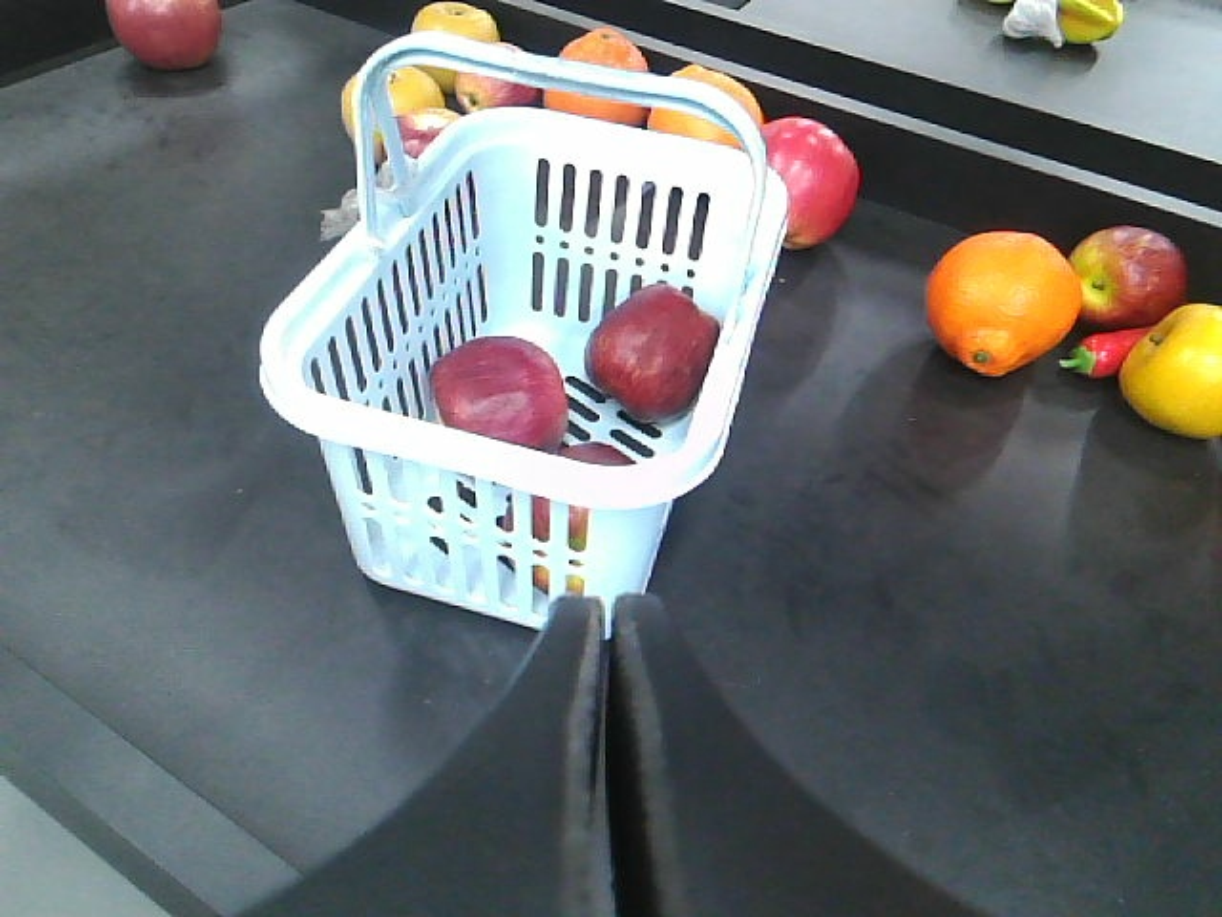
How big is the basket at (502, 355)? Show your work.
Physical size ≈ 25.5 cm
Endpoints: (435, 598), (584, 65)
Apparent size = √((584 - 435)² + (598 - 65)²) = 553 px
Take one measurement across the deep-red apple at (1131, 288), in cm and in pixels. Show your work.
Physical size ≈ 7.0 cm
Endpoints: (1123, 226), (1137, 325)
Apparent size = √((1137 - 1123)² + (325 - 226)²) = 100 px
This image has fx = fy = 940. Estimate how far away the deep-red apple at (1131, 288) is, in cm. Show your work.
Depth = focal length × physical size / apparent size = 940 × 7.0 / 100 = 65.8 cm
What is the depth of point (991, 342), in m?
0.615
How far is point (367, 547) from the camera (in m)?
0.451
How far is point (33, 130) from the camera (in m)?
0.791
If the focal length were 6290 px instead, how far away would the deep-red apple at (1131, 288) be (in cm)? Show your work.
Depth = focal length × physical size / apparent size = 6290 × 7.0 / 100 = 440.3 cm
